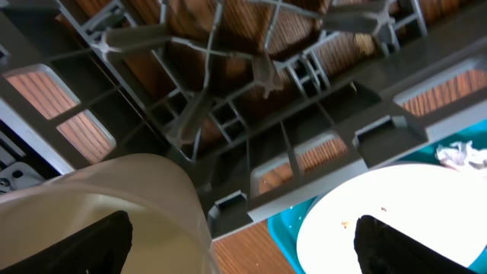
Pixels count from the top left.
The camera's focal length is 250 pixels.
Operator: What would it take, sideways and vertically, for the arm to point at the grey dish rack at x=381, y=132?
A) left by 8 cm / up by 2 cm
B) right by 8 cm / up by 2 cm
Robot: B
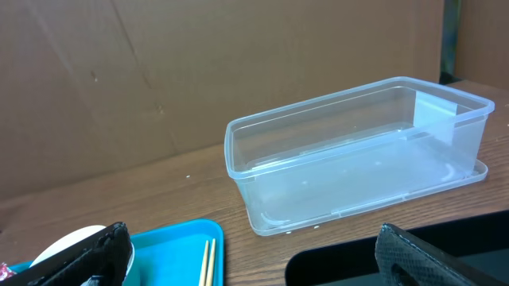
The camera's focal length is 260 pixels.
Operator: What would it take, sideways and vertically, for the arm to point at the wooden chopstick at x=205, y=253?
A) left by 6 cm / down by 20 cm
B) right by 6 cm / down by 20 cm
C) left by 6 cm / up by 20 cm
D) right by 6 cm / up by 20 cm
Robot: A
